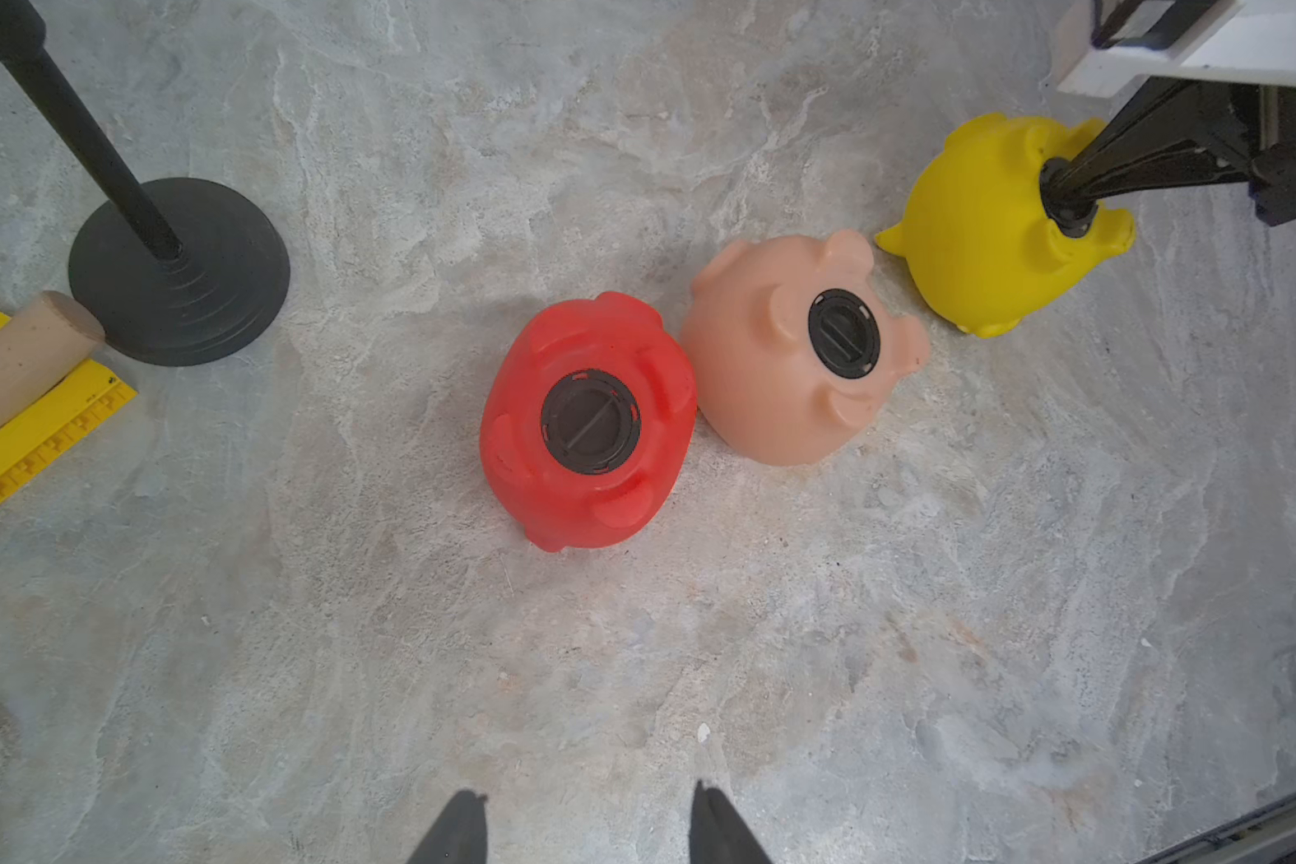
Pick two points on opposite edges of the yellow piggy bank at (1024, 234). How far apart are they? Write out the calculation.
Real size ≈ 12.0 cm
Edge pixels: (954, 131), (1063, 291)
Apparent size = √((1063 − 954)² + (291 − 131)²) = 194 px
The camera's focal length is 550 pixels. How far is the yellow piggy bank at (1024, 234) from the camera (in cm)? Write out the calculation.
Distance from the camera = focal length × real size / apparent size = 550 × 12.0 / 194 = 34.0 cm
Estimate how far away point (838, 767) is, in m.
0.303
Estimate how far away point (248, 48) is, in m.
0.374
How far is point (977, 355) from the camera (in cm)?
39.0
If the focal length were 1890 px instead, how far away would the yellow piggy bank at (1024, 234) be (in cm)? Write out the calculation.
Distance from the camera = focal length × real size / apparent size = 1890 × 12.0 / 194 = 116.9 cm
